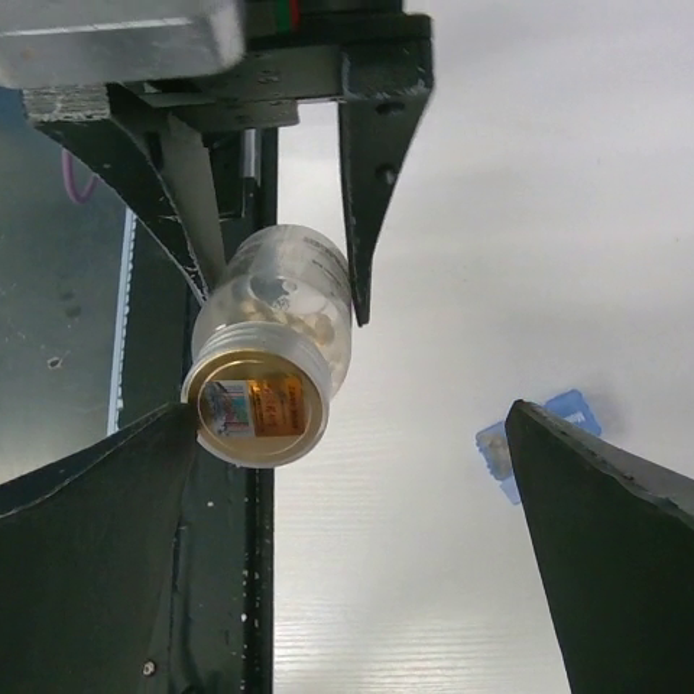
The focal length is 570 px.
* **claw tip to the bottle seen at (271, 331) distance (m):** 0.030
